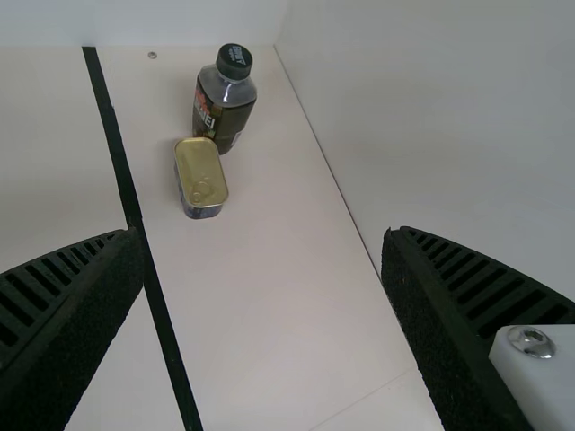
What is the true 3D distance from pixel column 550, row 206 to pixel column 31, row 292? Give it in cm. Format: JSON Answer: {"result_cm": 38.0}
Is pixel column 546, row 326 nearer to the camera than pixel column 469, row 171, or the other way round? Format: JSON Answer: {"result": "pixel column 546, row 326"}
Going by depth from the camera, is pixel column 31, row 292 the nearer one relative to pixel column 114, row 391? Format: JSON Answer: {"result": true}
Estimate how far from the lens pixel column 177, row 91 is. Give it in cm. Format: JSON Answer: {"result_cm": 54.9}
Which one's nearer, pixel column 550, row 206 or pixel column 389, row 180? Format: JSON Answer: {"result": "pixel column 550, row 206"}
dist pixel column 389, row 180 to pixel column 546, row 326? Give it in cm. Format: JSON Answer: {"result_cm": 43.6}
